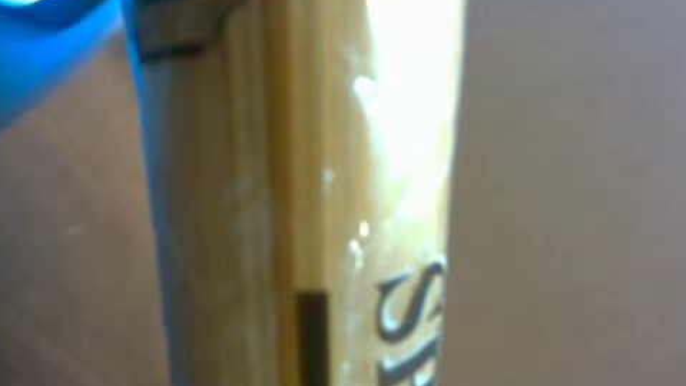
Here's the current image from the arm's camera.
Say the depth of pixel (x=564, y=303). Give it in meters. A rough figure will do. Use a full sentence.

The distance between the lens and pixel (x=564, y=303) is 0.31 meters.

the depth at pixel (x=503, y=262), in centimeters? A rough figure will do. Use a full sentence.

Pixel (x=503, y=262) has a depth from the camera of 30 centimeters.

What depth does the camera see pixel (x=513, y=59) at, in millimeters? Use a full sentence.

The range from the camera to pixel (x=513, y=59) is 247 millimeters.

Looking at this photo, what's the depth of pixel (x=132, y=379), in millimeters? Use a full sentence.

The camera sees pixel (x=132, y=379) at a depth of 172 millimeters.

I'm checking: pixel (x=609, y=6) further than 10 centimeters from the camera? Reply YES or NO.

YES

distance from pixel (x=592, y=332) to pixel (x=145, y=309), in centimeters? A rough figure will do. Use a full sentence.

The Euclidean distance from pixel (x=592, y=332) to pixel (x=145, y=309) measures 29 centimeters.

